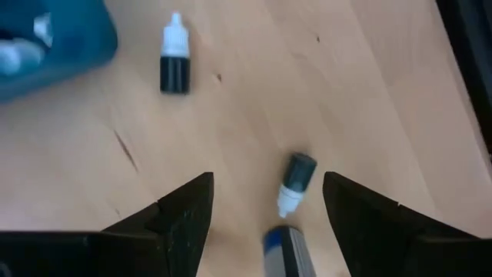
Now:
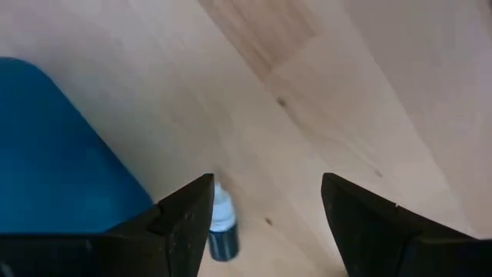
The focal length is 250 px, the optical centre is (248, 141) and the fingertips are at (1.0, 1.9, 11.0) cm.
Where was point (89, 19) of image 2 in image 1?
out of view
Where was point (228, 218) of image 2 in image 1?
[183, 49]
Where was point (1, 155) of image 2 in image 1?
out of view
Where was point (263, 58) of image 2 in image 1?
out of view
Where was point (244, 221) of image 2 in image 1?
[196, 66]
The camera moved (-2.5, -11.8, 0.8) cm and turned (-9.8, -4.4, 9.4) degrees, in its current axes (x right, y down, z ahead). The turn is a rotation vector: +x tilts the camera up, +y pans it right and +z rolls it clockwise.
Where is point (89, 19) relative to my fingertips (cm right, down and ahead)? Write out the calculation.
Same point in image 1: out of view, so can't triangulate
Depth ~ 11.3 cm
Right of the camera = (x - centre x) * depth / focal length = (89 - 248) * 11.3 / 250 = -7.2 cm
Down from the camera = (y - centre y) * depth / focal length = (19 - 141) * 11.3 / 250 = -5.5 cm
From the fingertips = (right, down, depth) - fingertips = (-7.2, -5.5, 11.3) - (1.0, 1.9, 11.0) = (-8.2, -7.4, 0.3) cm
Between the fingers? no
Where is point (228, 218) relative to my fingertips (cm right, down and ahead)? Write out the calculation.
Same point in image 1: (183, 49)
Lens distortion: small
Corrected for the turn = (183, 49) rotated by (9.8, 4.4, -9.4) degrees = (180, 11)
Shift in y = 11 - 218 = -207 px
Pixels from centre = 11 - 141 = -130 px
Depth = (focal length * move down - pixels from centre * move ahead) / shift = (250 * (-11.8) - (-130) * 0.8) / (-207) = (-2950 - (-104)) / (-207) = -2846 / (-207) = 13.7 cm
Right of the camera = (x - centre x) * depth / focal length = (228 - 248) * 13.7 / 250 = -1.1 cm
Down from the camera = (y - centre y) * depth / focal length = (218 - 141) * 13.7 / 250 = 4.2 cm
From the fingertips = (right, down, depth) - fingertips = (-1.1, 4.2, 13.7) - (1.0, 1.9, 11.0) = (-2.1, 2.3, 2.7) cm
Between the fingers? no
